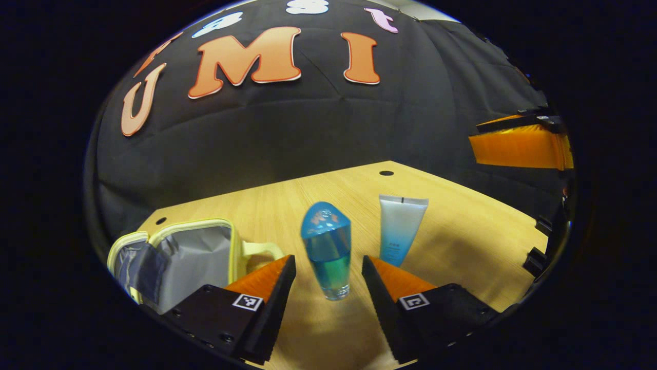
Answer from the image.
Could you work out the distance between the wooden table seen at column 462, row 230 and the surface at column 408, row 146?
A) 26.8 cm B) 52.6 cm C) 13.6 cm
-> B
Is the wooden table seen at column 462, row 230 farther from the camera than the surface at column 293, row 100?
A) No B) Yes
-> A
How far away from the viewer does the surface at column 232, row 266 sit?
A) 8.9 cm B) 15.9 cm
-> B
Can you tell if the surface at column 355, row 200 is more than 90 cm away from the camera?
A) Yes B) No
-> B
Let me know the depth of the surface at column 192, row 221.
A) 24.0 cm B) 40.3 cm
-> A
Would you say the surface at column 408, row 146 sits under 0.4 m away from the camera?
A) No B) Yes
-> A
